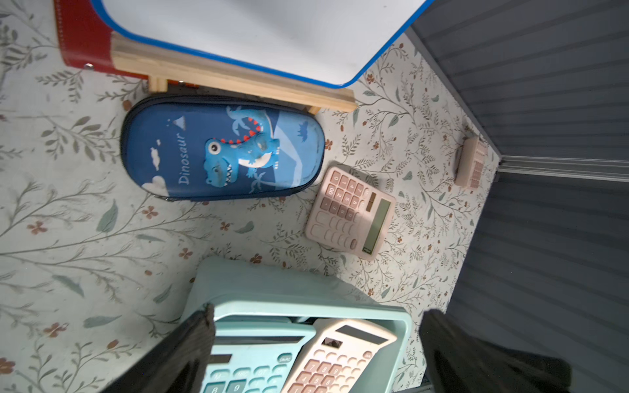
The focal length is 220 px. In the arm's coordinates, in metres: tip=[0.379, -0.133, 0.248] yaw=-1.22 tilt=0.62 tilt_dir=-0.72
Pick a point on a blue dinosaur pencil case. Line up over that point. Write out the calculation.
Blue dinosaur pencil case: pixel (204, 148)
Where the gripper would land: (219, 208)
Error right in the image ≈ -0.016 m
Error up in the image ≈ 0.072 m
Image right, in the arm's axes = (cos(yaw), sin(yaw)) = (cos(-1.22), sin(-1.22)) = (0.344, -0.939)
Image up, in the arm's axes = (-sin(yaw), cos(yaw)) = (0.939, 0.344)
Move = error right · image right + error up · image up = -0.016 · (0.344, -0.939) + 0.072 · (0.939, 0.344) = (0.062, 0.040) m
Goal = tip + move = (0.379, -0.133) + (0.062, 0.040) = (0.441, -0.093) m
Length of the move = √(0.062² + 0.040²) = 0.074 m
Lined up to begin with (within 0.02 m)? 0.074 ≥ 0.02, so no
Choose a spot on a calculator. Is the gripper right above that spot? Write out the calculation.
Calculator: pixel (350, 217)
Where the gripper would land: (219, 208)
Error right in the image ≈ 0.202 m
Error up in the image ≈ -0.037 m
Image right, in the arm's axes = (cos(yaw), sin(yaw)) = (cos(-1.22), sin(-1.22)) = (0.344, -0.939)
Image up, in the arm's axes = (-sin(yaw), cos(yaw)) = (0.939, 0.344)
Move = error right · image right + error up · image up = 0.202 · (0.344, -0.939) + (-0.037) · (0.939, 0.344) = (0.035, -0.202) m
Goal = tip + move = (0.379, -0.133) + (0.035, -0.202) = (0.414, -0.335) m
Length of the move = √(0.035² + (-0.202)²) = 0.205 m
Lined up (within 0.02 m)? 0.205 ≥ 0.02, so no
